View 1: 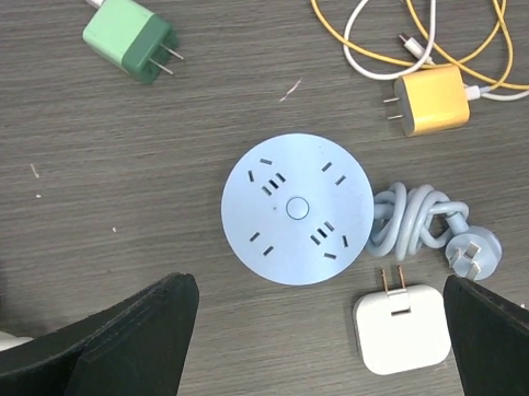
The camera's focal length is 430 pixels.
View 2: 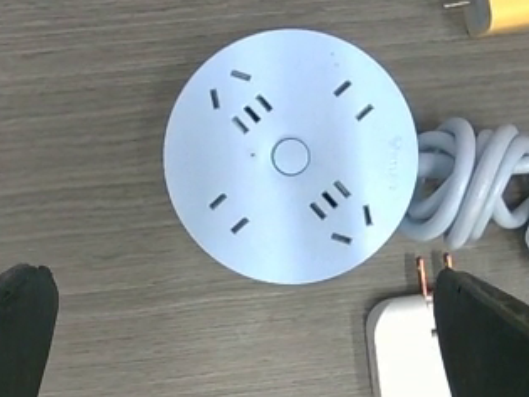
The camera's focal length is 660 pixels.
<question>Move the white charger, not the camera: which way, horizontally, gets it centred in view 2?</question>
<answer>Left.</answer>
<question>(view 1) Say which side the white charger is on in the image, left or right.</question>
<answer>Right.</answer>
